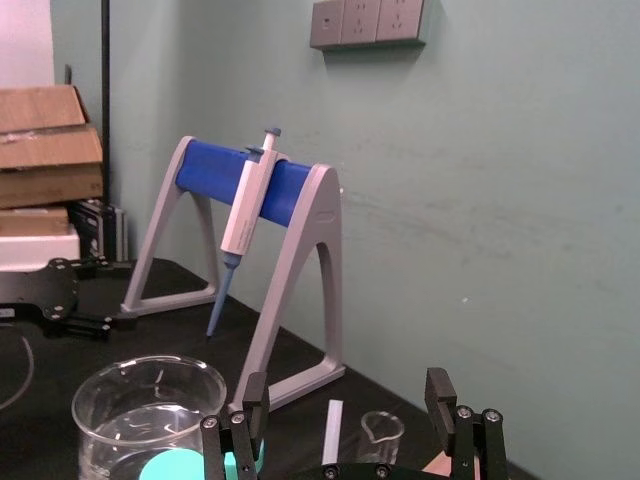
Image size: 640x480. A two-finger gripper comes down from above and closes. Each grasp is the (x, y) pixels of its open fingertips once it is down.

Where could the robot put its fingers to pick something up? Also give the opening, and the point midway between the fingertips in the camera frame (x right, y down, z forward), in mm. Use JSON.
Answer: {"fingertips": [[300, 456], [355, 464]], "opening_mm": 29, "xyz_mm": [2, 111, 204]}

